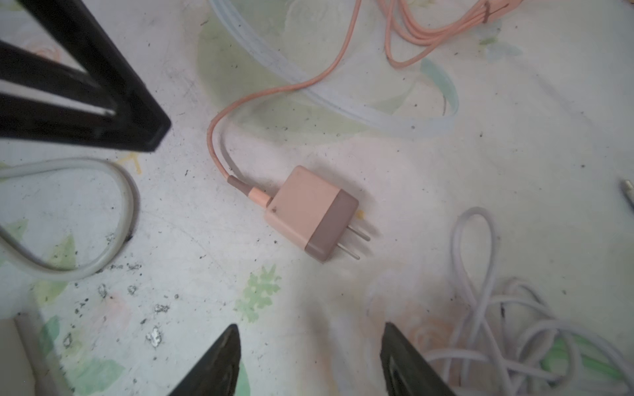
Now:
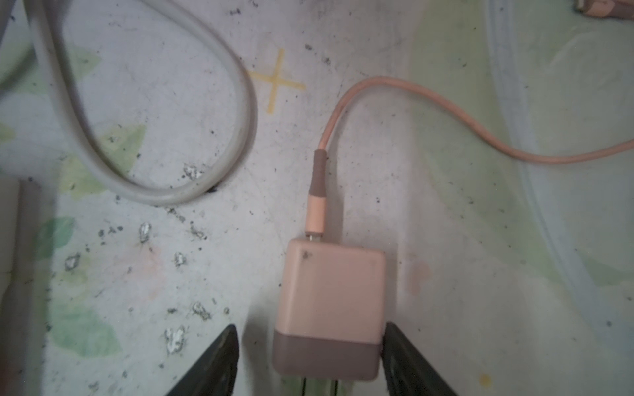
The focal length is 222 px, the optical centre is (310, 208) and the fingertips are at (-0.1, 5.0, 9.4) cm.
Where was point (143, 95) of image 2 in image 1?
[62, 219]
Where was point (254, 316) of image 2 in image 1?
[195, 286]
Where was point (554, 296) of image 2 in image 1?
[370, 137]
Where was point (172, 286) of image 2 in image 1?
[135, 307]
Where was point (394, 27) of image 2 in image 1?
[184, 78]
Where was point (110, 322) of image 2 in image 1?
[108, 357]
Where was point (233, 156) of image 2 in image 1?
[128, 210]
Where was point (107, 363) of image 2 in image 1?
[120, 382]
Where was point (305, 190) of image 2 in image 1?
[185, 195]
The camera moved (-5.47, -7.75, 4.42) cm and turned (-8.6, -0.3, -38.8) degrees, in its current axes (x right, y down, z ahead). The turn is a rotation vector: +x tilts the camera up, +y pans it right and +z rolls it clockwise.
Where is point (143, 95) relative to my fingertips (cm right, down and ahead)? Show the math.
Same point in image 1: (62, 219)
Lens distortion: small, but non-square pixels can throw off triangulation
Depth ≈ 10.7 cm
Right of the camera ≈ -8.0 cm
Down from the camera ≈ -5.2 cm
From the fingertips = (right, down, depth) − fingertips = (-8.0, -5.2, 10.7) − (-0.1, 5.0, 9.4) = (-7.9, -10.2, 1.3) cm
Between the fingers? no
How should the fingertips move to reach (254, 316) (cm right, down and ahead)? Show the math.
Same point in image 1: (195, 286)
Lens distortion: small
With the camera's turn undone = (195, 286) rotated by (8.6, 0.3, 38.8) degrees = (186, 166)
Disparity in y = 166 − 316 = -150 px
Pixels from centre = 166 − 208 = -42 px
Depth = (focal length × move down − pixels from centre × move ahead) / disparity = (222 × (-7.75) − (-42) × 4.42) / (-150) = (-1720.5 − (-185.64)) / (-150) = -1534.86 / (-150) = 10.2 cm
Right of the camera ≈ -2.6 cm
Down from the camera ≈ 4.6 cm
From the fingertips = (right, down, depth) − fingertips = (-2.6, 4.6, 10.2) − (-0.1, 5.0, 9.4) = (-2.5, -0.4, 0.8) cm
Between the fingers? maybe
